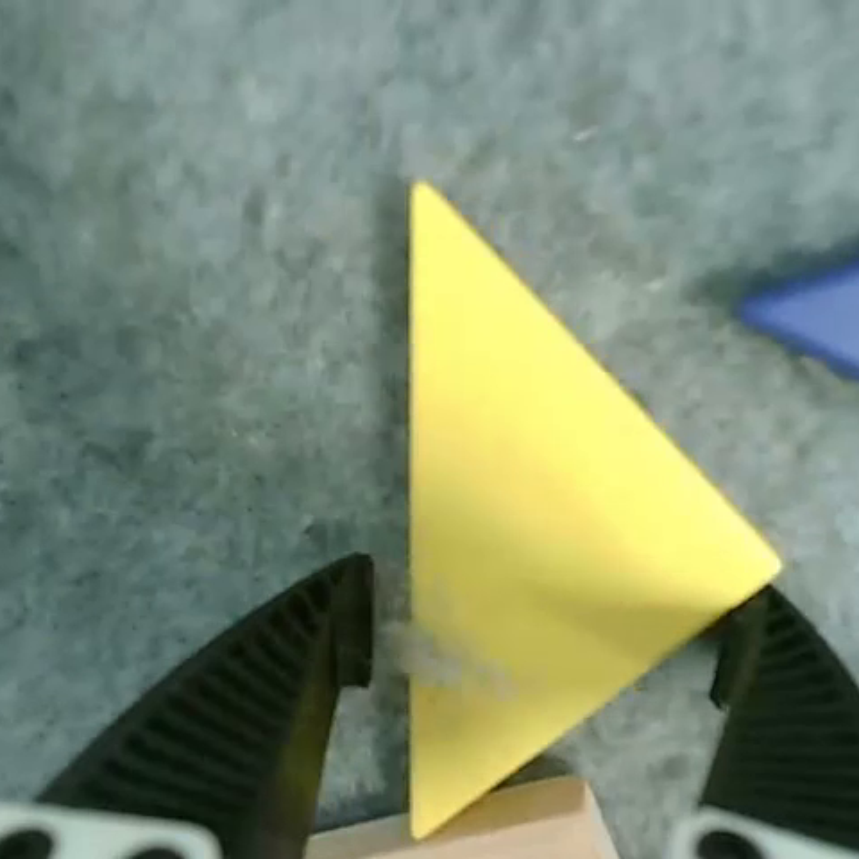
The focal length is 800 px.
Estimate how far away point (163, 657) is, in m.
0.136
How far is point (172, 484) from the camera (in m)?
0.129
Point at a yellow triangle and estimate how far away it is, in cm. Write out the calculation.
Location: (577, 550)
Edge pixels: (412, 510), (734, 510)
Size in the image = 734 - 412 = 322 px
True size ≈ 4.3 cm
Depth = focal length · true size / size in the image = 800 · 4.3 / 322 = 10.7 cm
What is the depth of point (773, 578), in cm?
11.4
